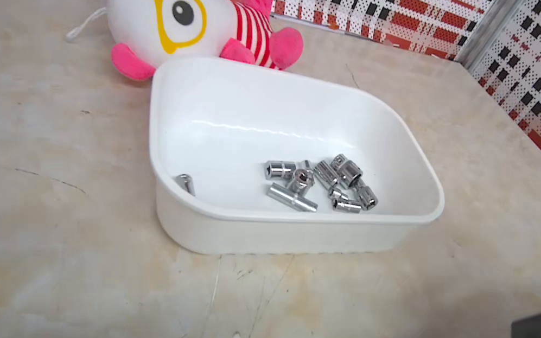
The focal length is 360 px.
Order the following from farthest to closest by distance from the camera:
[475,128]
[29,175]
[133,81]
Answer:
[475,128] → [133,81] → [29,175]

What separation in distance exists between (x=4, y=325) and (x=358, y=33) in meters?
0.703

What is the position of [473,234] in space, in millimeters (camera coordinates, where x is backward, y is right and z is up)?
(-397, 235, -70)

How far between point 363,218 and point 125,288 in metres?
0.162

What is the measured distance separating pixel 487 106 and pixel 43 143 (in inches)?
27.82

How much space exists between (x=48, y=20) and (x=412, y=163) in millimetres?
398

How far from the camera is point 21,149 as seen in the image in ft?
0.959

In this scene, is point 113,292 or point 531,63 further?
point 531,63

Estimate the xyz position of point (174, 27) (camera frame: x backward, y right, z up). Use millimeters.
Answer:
(-349, -86, 122)

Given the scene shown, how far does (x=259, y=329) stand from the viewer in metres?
0.254

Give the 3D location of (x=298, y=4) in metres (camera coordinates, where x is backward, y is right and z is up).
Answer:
(-0.678, 0.056, 0.288)

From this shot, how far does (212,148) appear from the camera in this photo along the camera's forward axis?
34.7 cm

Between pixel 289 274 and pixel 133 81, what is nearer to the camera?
pixel 289 274

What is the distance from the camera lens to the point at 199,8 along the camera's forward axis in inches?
14.24

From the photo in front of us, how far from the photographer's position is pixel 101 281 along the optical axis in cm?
24.5

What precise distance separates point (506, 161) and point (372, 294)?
0.391m

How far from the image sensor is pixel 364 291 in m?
0.299

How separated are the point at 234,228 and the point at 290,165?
0.393 ft

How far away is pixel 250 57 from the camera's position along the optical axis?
0.396 metres

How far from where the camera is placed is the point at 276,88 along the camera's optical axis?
1.183 ft

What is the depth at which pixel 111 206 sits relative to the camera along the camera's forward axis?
0.282m

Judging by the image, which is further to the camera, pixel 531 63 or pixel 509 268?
pixel 531 63

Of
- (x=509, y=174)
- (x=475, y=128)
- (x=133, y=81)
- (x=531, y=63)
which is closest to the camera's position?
(x=133, y=81)
